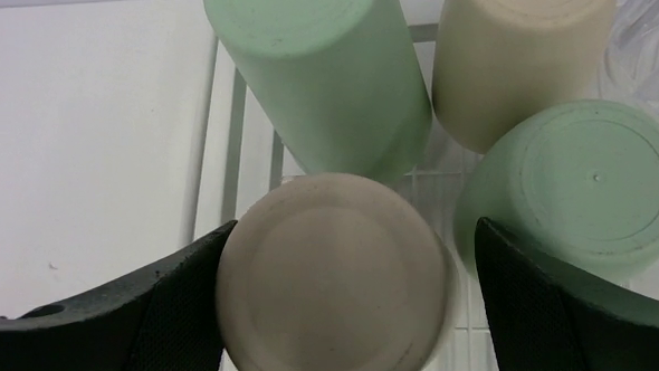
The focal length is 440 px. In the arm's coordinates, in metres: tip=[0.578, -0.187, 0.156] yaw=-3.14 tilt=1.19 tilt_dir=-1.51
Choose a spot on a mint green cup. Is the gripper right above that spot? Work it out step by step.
Mint green cup: pixel (589, 180)
Where the gripper would land: (355, 228)
Offset right in the picture ≈ 0.071 m
Offset up in the picture ≈ 0.008 m
Picture right, in the arm's axes = (cos(yaw), sin(yaw)) = (cos(-3.14), sin(-3.14)) = (-1.000, -0.002)
Picture up, in the arm's axes = (-sin(yaw), cos(yaw)) = (0.002, -1.000)
Move = offset right × picture right + offset up × picture up = 0.071 × (-1.000, -0.002) + 0.008 × (0.002, -1.000) = (-0.071, -0.008) m
Goal = tip + move = (0.578, -0.187) + (-0.071, -0.008) = (0.507, -0.195) m
Length of the move = √((-0.071)² + (-0.008)²) = 0.071 m
Lined up (within 0.02 m)? 0.071 ≥ 0.02, so no
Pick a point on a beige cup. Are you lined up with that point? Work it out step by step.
Beige cup: pixel (528, 7)
Where the gripper would land: (355, 228)
Offset right in the picture ≈ 0.061 m
Offset up in the picture ≈ 0.070 m
Picture right, in the arm's axes = (cos(yaw), sin(yaw)) = (cos(-3.14), sin(-3.14)) = (-1.000, -0.002)
Picture up, in the arm's axes = (-sin(yaw), cos(yaw)) = (0.002, -1.000)
Move = offset right × picture right + offset up × picture up = 0.061 × (-1.000, -0.002) + 0.070 × (0.002, -1.000) = (-0.061, -0.070) m
Goal = tip + move = (0.578, -0.187) + (-0.061, -0.070) = (0.517, -0.257) m
Length of the move = √((-0.061)² + (-0.070)²) = 0.093 m
Lined up (within 0.02 m)? 0.093 ≥ 0.02, so no
